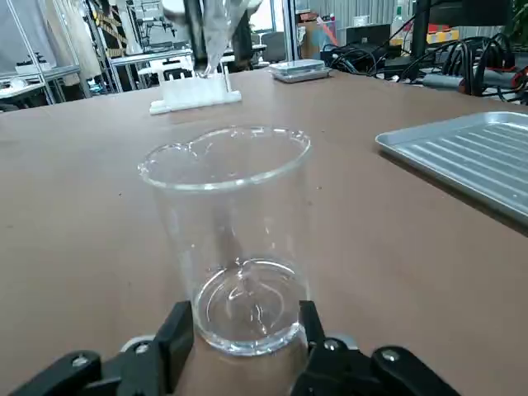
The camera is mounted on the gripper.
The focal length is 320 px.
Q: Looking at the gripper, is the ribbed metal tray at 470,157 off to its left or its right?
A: right
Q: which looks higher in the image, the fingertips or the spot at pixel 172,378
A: the fingertips
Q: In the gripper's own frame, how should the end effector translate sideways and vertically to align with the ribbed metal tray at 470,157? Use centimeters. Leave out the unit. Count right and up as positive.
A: 22.1, 7.8
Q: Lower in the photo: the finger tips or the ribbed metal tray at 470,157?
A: the finger tips
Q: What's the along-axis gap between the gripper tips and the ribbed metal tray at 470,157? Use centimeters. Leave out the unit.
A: 18.4
